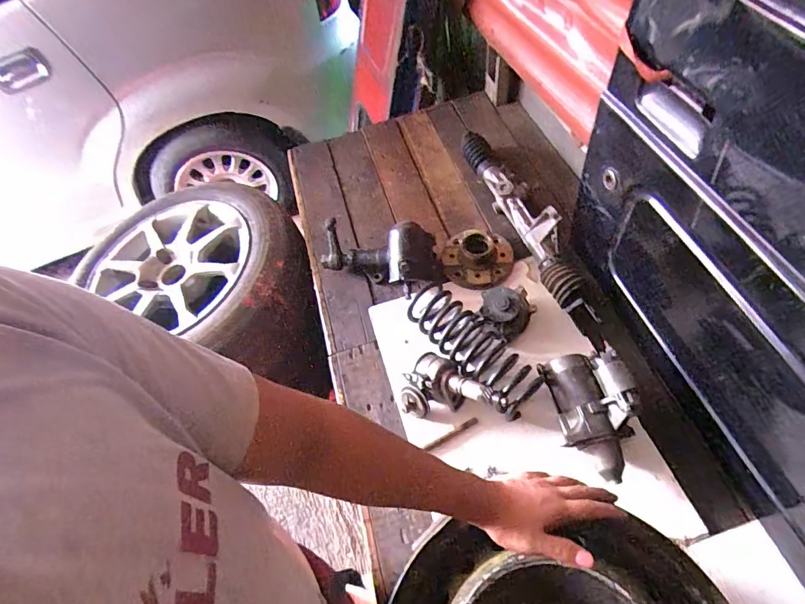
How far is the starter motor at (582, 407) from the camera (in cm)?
67.4
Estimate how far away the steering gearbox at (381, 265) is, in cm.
87.4
